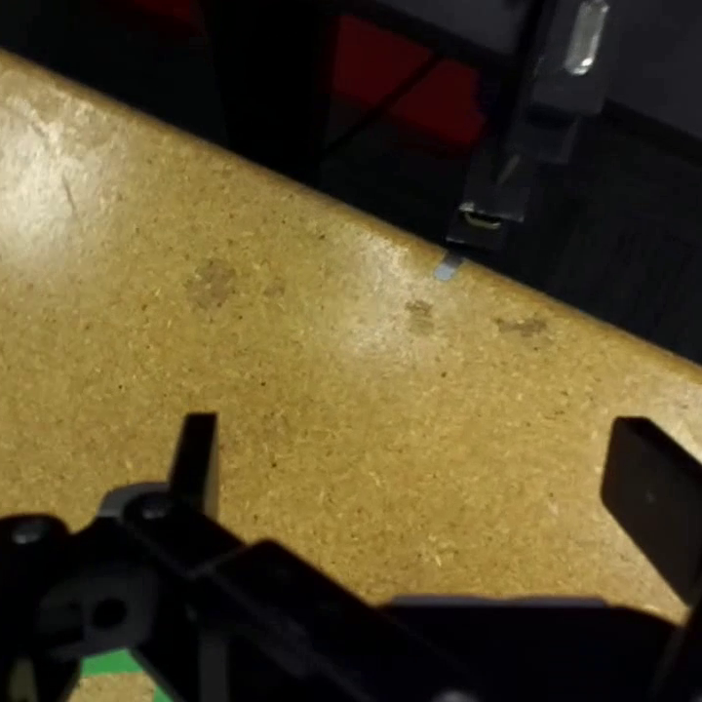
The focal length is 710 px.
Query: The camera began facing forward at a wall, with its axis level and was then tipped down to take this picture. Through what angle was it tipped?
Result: 85 degrees
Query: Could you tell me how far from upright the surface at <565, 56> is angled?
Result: 77 degrees
